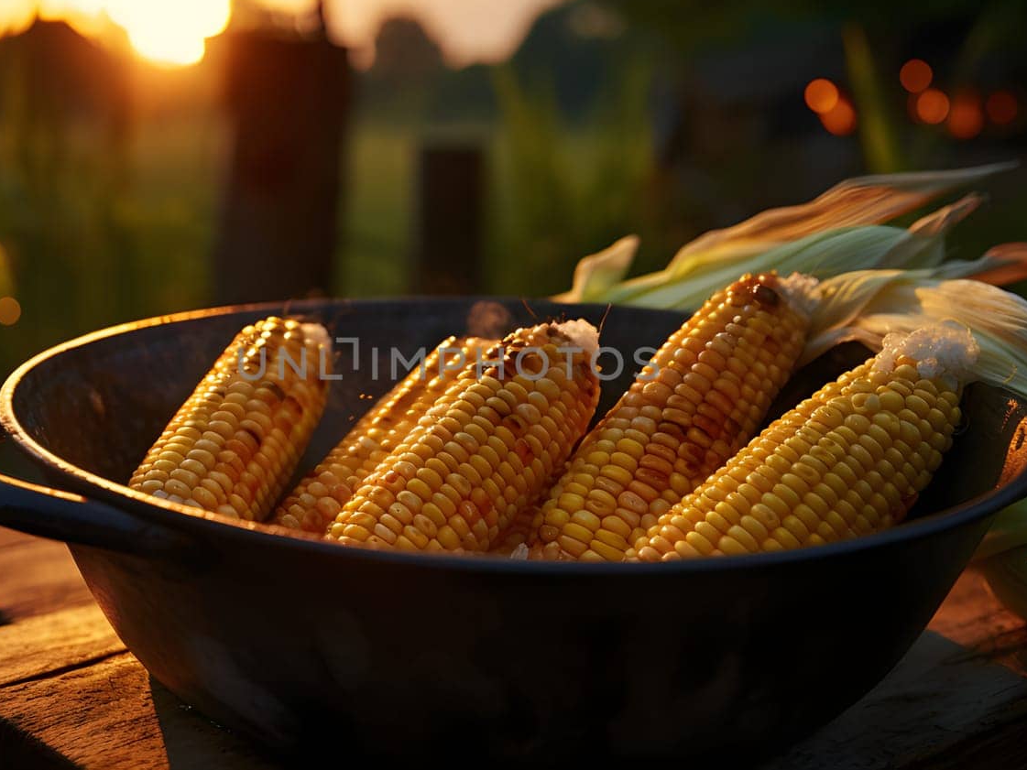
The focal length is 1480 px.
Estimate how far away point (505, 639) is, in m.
0.540
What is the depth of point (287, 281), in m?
1.774
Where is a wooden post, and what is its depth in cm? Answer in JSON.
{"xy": [280, 164], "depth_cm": 173.6}
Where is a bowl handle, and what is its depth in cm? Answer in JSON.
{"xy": [27, 493], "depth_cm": 56.5}
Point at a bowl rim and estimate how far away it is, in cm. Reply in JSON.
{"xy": [496, 565], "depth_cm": 51.8}
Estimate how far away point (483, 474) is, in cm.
67.7
